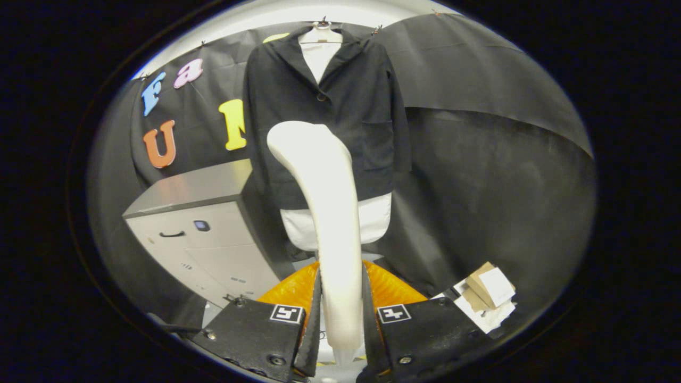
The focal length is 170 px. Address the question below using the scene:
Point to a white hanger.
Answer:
(321, 36)

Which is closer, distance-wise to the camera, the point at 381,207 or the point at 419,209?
the point at 381,207

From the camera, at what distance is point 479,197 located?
457mm

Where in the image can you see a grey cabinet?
(197,223)

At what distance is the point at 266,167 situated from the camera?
370mm

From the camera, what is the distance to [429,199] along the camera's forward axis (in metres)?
0.689

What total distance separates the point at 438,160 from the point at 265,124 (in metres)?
0.602

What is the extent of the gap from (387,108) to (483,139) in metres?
0.330

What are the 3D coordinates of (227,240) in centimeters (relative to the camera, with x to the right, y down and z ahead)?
(-28.3, 12.4, 32.5)

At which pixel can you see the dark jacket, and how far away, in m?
[346, 101], 0.337 m

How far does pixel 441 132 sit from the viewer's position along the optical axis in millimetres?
523

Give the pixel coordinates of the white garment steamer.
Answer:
[324,213]

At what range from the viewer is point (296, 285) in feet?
0.309

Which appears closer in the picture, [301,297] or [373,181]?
[301,297]

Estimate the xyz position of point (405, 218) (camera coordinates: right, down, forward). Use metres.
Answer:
(0.319, 0.144, 0.862)

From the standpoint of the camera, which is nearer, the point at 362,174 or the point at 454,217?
the point at 362,174

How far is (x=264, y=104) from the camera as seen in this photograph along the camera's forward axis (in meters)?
0.294

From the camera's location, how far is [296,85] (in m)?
0.292

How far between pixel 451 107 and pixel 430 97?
112mm

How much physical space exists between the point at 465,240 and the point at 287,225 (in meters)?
0.654

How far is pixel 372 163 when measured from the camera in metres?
0.417
